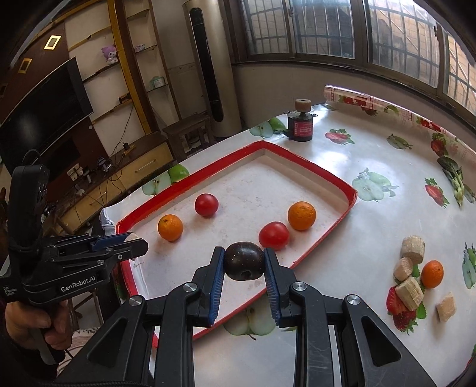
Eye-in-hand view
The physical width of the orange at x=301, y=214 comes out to 3.4 centimeters.
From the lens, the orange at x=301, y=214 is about 20.4 centimeters away.
